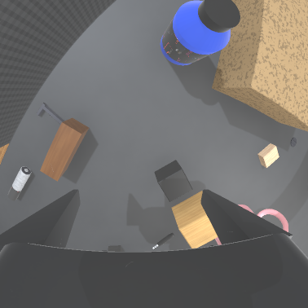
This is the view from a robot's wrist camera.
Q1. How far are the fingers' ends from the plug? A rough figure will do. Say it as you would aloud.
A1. twenty-one centimetres

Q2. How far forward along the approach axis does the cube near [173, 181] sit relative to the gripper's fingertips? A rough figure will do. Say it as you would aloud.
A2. nine centimetres

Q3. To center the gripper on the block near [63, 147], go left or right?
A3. left

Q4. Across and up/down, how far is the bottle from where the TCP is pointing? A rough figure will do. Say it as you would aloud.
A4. right five centimetres / up thirteen centimetres

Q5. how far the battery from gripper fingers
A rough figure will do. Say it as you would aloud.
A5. twenty-one centimetres

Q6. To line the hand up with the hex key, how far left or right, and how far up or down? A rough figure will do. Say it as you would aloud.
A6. left eleven centimetres / up six centimetres

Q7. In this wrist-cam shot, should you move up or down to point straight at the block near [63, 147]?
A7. up

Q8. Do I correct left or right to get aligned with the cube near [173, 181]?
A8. right

